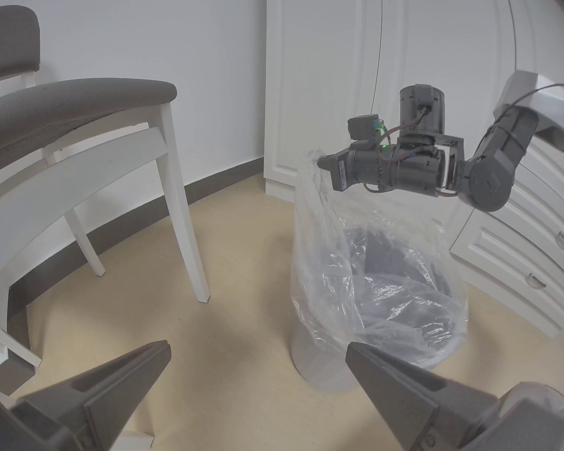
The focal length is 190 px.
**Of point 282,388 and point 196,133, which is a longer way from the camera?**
point 196,133

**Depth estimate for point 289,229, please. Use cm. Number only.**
72.2

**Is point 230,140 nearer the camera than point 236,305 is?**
Nope.

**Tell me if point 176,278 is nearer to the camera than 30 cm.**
Nope.

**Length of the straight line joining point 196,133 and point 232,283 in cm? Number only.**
62.4

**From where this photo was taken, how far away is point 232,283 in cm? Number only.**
48.9

